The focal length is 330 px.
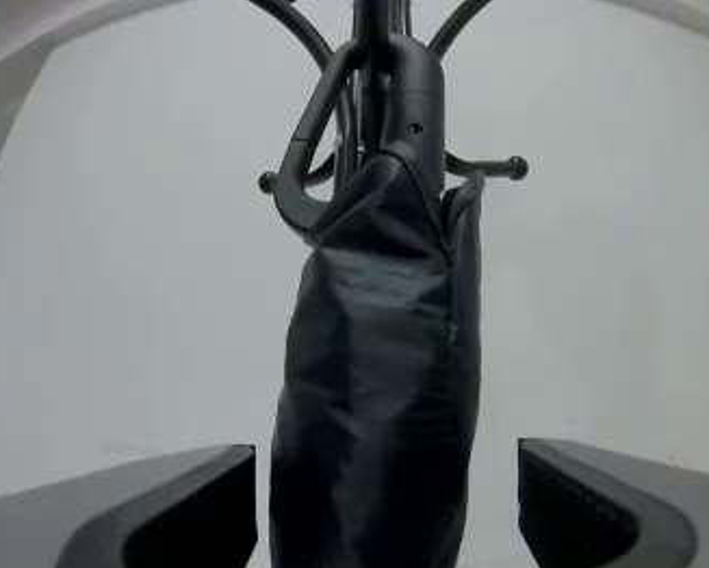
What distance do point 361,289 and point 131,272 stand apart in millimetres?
592

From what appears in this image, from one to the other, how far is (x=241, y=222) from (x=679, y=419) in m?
0.813

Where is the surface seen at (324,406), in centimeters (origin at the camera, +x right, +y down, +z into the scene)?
(-1.0, 3.7, 9.7)

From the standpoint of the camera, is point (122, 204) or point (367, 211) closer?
point (367, 211)

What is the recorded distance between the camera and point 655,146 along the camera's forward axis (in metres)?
0.477

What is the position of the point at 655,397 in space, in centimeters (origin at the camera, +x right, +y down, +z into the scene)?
(48.4, 19.1, 39.0)

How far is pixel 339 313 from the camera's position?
0.325ft

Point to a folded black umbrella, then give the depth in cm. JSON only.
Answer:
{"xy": [376, 460], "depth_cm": 9.0}

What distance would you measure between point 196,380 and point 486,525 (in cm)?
48.7

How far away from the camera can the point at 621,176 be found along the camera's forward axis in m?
0.473

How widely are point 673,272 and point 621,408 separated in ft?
0.877

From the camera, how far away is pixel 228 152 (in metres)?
0.560

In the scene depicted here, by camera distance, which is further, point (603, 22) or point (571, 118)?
point (603, 22)

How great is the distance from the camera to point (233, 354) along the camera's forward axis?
48.1 centimetres

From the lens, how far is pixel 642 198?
0.460 meters

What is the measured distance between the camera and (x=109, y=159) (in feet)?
1.974

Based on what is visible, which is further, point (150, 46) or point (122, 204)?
point (150, 46)

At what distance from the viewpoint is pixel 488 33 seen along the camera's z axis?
1.878 ft
